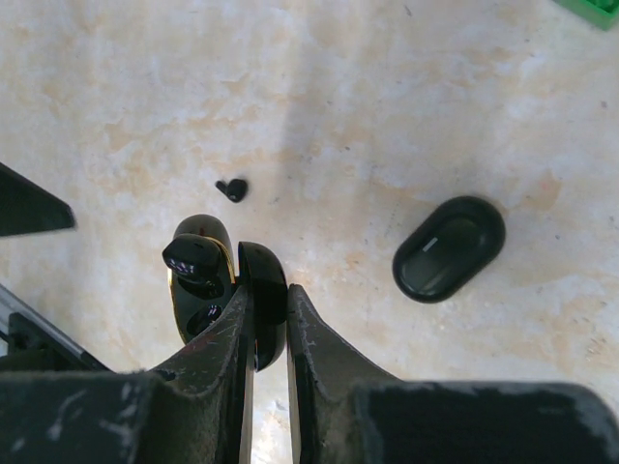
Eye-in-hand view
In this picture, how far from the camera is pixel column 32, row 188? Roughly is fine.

7 in

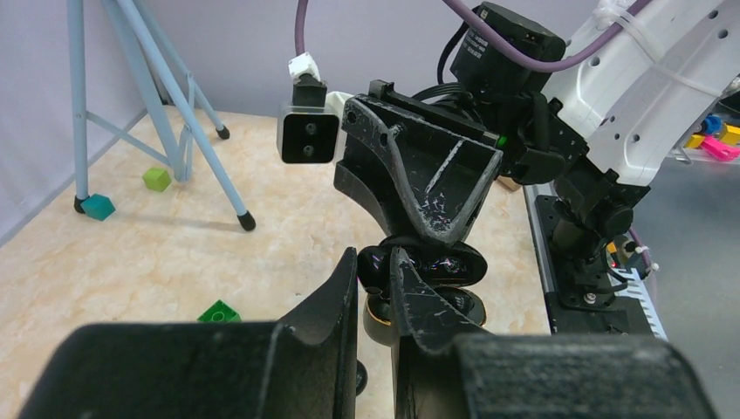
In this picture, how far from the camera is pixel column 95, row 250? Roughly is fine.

19 in

